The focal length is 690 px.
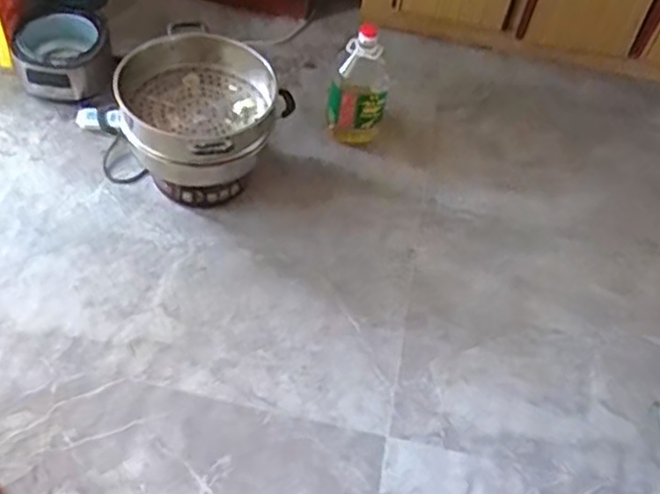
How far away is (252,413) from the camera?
1477mm

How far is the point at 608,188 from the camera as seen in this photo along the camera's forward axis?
1.938m

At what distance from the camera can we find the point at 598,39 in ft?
6.954

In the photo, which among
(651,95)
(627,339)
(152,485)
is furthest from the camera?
(651,95)

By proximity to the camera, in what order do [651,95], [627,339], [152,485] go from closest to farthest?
1. [152,485]
2. [627,339]
3. [651,95]

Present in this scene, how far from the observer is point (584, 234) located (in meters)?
1.862

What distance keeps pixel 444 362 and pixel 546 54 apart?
1152mm

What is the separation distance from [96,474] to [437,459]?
2.276ft

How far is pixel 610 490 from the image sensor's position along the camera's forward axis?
1.455 metres

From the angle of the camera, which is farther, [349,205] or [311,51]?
[311,51]

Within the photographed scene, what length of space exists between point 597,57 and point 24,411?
1.881m

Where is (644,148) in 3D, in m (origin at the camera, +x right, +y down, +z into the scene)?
(0.901, -0.284, 1.984)

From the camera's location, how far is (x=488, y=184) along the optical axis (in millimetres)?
1934

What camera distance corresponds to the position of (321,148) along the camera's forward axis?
6.294 feet

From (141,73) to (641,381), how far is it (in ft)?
4.620

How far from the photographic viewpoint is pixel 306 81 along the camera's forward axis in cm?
211.1

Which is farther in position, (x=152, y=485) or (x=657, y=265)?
(x=657, y=265)

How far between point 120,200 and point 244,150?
38.3 cm

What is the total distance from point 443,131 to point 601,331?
73.1 cm

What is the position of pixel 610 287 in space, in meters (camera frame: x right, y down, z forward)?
(0.716, 0.105, 1.769)

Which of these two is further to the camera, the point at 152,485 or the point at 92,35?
the point at 92,35

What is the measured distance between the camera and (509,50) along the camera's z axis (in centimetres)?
222.7

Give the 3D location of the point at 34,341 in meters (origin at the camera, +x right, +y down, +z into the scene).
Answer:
(-0.644, 0.206, 1.511)
